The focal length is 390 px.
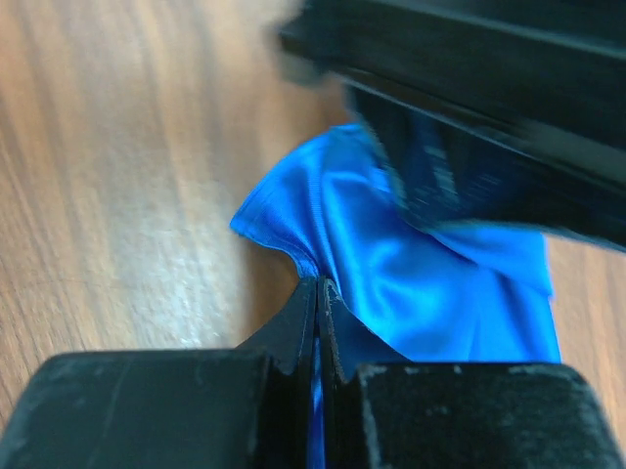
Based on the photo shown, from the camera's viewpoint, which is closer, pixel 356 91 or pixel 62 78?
pixel 356 91

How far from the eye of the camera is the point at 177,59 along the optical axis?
0.143 m

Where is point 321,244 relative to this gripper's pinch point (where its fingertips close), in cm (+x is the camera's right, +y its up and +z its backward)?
(0.2, 1.6, 0.1)

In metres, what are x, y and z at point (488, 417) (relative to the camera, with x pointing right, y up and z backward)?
(0.013, -0.014, -0.030)

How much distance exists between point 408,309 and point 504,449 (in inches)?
4.97

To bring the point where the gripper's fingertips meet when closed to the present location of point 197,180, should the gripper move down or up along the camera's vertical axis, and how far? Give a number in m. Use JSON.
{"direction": "up", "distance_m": 0.041}

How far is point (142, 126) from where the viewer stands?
0.472 ft

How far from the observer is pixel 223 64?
0.146m

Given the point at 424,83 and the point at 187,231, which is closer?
the point at 424,83

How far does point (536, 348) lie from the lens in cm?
16.8

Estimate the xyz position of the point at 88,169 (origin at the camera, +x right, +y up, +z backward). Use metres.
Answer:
(-0.087, 0.027, -0.143)

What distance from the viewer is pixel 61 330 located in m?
0.148

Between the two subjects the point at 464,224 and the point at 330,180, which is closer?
the point at 464,224

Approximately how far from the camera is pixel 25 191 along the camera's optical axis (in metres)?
0.141

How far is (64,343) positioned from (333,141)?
131mm

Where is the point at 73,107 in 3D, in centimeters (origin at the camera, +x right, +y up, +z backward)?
(-9.1, 4.9, -14.0)

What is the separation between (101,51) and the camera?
5.48 inches

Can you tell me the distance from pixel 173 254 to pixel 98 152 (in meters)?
0.047

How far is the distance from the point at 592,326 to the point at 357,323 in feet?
0.482

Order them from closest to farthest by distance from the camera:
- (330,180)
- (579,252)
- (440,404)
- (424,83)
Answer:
(440,404), (424,83), (330,180), (579,252)

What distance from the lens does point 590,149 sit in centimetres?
4.6

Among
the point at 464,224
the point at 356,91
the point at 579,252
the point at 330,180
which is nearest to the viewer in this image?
the point at 356,91

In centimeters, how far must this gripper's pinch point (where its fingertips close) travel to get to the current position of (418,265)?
4.2

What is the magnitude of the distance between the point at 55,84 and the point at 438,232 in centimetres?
15.4

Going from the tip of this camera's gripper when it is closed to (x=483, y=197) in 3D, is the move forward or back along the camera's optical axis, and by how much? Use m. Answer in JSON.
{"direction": "back", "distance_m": 0.047}

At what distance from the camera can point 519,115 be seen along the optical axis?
0.162 ft

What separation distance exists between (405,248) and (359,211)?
24 mm
